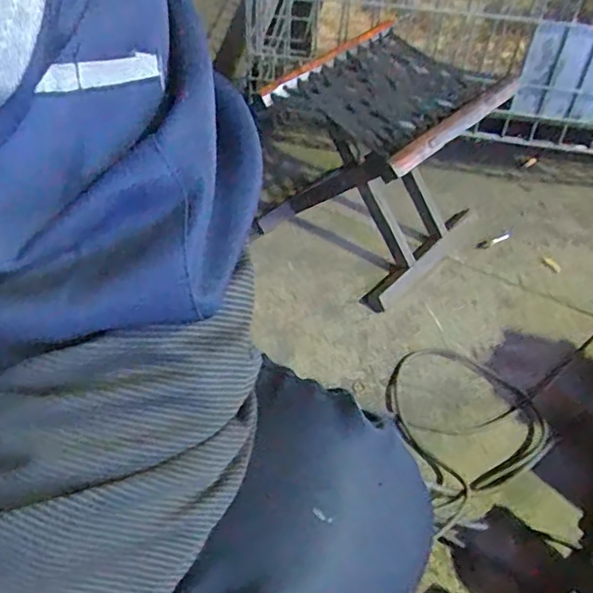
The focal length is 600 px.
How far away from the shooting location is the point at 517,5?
117.3 centimetres

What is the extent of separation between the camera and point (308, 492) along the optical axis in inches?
9.23

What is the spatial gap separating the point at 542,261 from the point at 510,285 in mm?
86

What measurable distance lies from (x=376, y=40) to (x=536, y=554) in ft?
2.576

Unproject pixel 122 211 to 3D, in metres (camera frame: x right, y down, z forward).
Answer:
(-0.054, -0.026, 0.183)

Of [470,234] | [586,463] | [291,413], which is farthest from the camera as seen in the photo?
[470,234]

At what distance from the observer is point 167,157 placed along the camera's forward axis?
0.178m

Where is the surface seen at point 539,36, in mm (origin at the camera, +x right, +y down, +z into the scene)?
(429, -459, 1054)

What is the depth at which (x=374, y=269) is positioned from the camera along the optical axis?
979 millimetres

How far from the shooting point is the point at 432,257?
1034 mm

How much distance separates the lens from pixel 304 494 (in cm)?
23.4

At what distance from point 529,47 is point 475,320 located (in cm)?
53.3

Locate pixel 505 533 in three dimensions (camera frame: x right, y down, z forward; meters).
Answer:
(0.251, 0.284, 0.714)

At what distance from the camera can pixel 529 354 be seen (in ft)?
2.801

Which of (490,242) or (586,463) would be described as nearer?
(586,463)

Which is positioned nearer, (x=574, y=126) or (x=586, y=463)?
(x=586, y=463)

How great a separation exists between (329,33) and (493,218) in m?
0.509

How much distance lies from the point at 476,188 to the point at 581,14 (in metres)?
0.334

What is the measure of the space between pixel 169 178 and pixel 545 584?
69.6cm

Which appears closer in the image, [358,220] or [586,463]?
[586,463]

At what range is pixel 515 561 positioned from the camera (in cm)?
69.8

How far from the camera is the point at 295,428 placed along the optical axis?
0.255 metres

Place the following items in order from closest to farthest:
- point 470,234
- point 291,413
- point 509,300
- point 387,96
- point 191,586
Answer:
point 191,586 → point 291,413 → point 387,96 → point 509,300 → point 470,234
